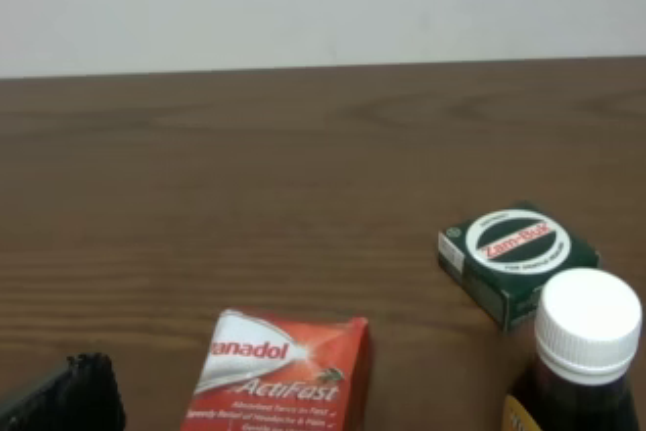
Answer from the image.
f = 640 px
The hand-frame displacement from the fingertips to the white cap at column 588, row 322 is 2.1 inches right, 2.0 inches down and 2.8 inches forward.
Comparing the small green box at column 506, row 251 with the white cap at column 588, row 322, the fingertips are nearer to the white cap.
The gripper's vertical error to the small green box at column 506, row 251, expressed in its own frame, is 4.8 inches down.
